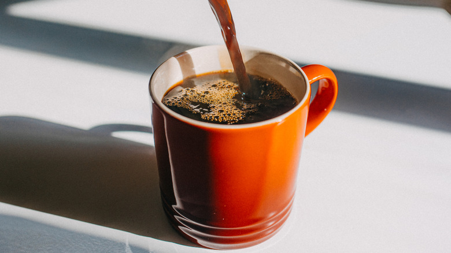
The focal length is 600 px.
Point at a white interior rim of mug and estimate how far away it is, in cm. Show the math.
Pixel: (225, 126)
Endpoints: (150, 93), (310, 91)
Size in the image = √((310 - 150)² + (93 - 91)²) = 160 px
True size ≈ 8.3 cm
Distance from the camera = focal length × true size / size in the image = 600 × 8.3 / 160 = 31.1 cm
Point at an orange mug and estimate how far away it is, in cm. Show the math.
Pixel: (234, 156)
Endpoints: (198, 243), (272, 54)
Size in the image = √((272 - 198)² + (243 - 54)²) = 203 px
True size ≈ 11.2 cm
Distance from the camera = focal length × true size / size in the image = 600 × 11.2 / 203 = 33.1 cm
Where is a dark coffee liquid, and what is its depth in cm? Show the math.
Pixel: (228, 99)
Endpoints: (163, 98), (296, 103)
Size in the image = √((296 - 163)² + (103 - 98)²) = 133 px
True size ≈ 8.1 cm
Distance from the camera = focal length × true size / size in the image = 600 × 8.1 / 133 = 36.5 cm
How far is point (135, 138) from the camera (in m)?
0.437
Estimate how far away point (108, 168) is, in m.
0.409
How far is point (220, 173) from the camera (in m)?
0.318
